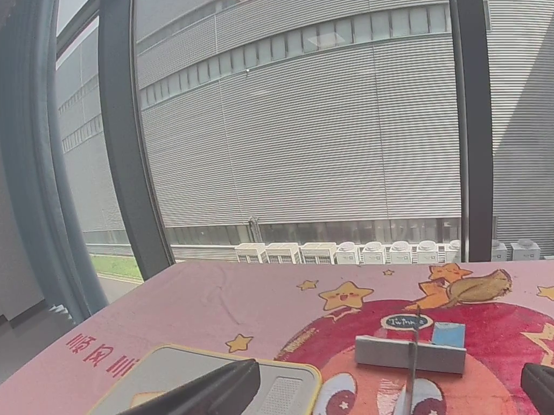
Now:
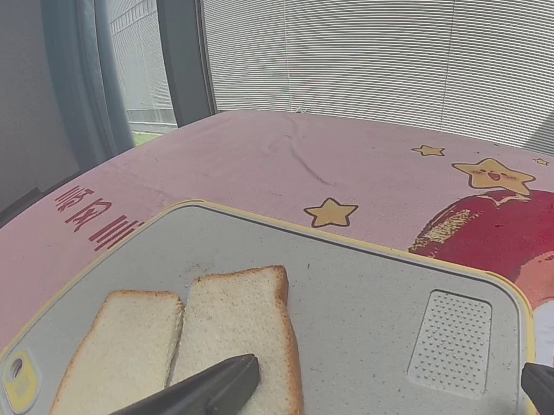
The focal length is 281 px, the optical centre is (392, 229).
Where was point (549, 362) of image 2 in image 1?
[325, 403]
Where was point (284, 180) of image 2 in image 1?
[215, 324]
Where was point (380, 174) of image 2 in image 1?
[270, 312]
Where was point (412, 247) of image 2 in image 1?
[276, 357]
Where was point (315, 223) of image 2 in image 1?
[230, 350]
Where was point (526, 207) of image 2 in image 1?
[354, 317]
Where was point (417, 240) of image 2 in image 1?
[279, 352]
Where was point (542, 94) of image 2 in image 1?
[425, 193]
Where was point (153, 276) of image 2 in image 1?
[151, 386]
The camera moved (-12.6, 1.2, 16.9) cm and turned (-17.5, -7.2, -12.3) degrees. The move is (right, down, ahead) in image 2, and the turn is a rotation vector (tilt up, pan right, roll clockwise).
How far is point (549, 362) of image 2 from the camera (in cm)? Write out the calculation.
Same point in image 1: (325, 403)
Lens distortion: too large to triangulate
Estimated depth ≈ 10.8 cm
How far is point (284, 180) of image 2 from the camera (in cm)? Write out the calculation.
Same point in image 1: (215, 324)
Lens distortion: too large to triangulate
Estimated depth ≈ 23.2 cm
